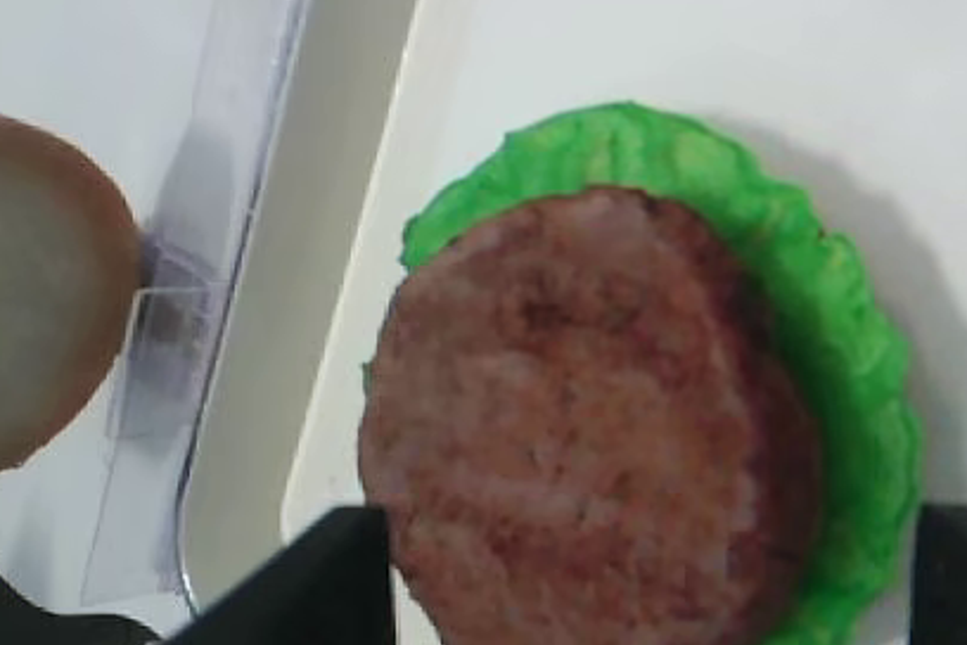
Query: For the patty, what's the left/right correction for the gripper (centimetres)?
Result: left 0.9
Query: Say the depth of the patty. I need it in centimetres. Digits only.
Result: 18.4
